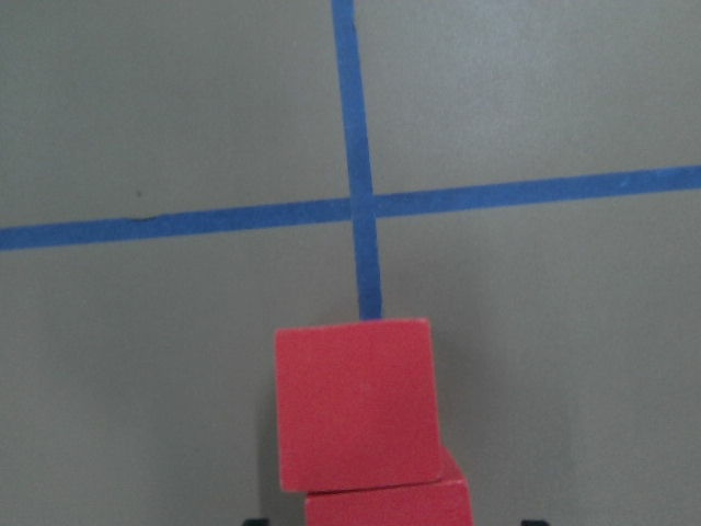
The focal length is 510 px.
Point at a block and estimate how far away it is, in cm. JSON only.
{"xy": [356, 382], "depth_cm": 15.9}
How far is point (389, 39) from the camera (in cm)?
22.4
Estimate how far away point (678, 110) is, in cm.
21.4
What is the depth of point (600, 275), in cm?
20.8
